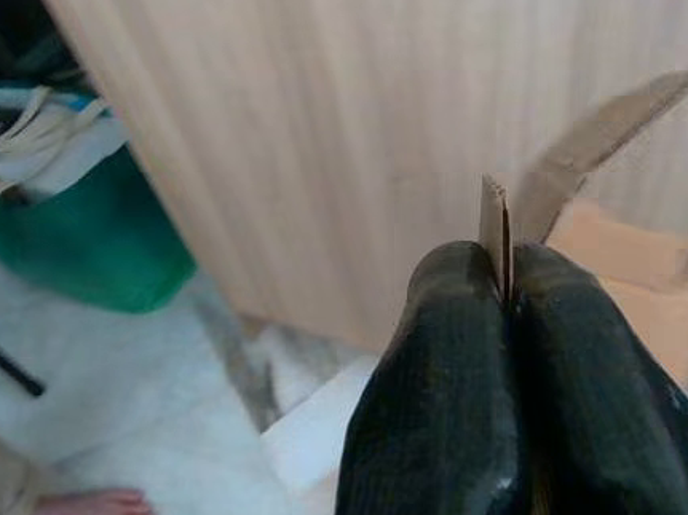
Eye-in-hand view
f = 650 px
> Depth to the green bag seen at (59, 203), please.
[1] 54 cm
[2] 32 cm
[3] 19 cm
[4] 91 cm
[4] 91 cm
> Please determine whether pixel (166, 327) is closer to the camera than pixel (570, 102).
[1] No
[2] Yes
[1] No
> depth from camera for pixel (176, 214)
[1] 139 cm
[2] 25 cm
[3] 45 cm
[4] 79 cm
[4] 79 cm
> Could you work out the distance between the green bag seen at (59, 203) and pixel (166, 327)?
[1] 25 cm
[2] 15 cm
[1] 25 cm
